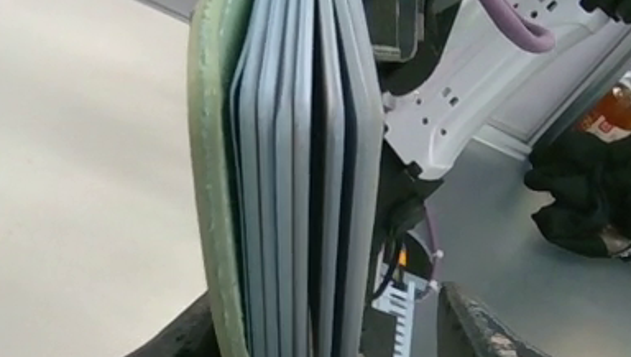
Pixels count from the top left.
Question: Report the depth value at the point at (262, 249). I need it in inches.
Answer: 3.7 inches

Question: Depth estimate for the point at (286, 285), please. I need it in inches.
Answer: 3.8 inches

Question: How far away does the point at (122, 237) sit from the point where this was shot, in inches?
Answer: 24.6 inches

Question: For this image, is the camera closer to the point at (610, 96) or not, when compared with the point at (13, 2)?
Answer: no

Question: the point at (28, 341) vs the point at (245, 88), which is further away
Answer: the point at (28, 341)

